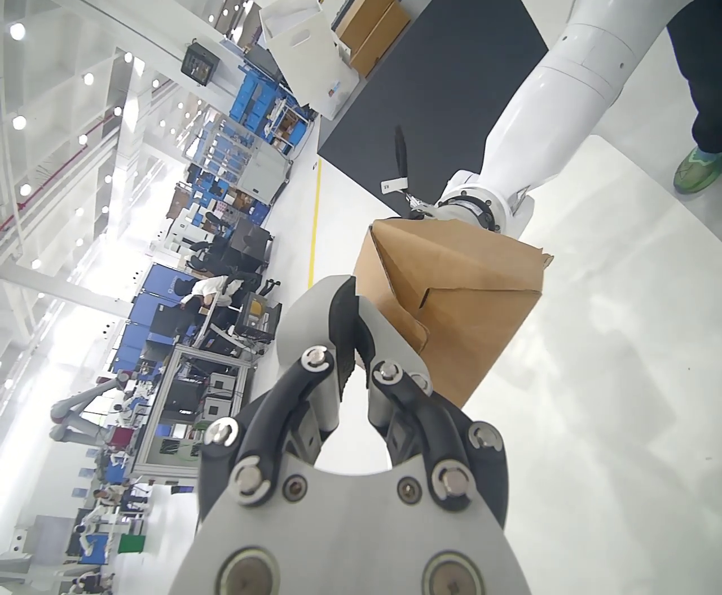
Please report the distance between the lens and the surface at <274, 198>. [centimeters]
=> approximately 621.9 cm
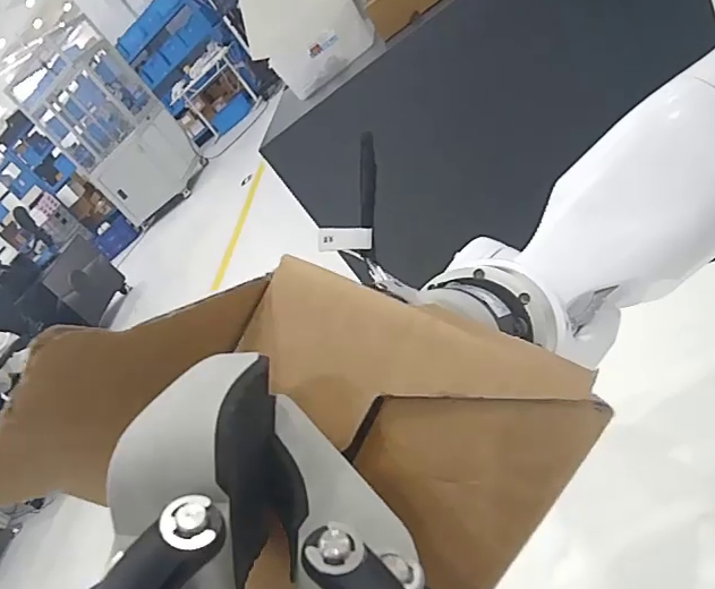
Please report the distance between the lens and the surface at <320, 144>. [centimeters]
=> approximately 111.1 cm
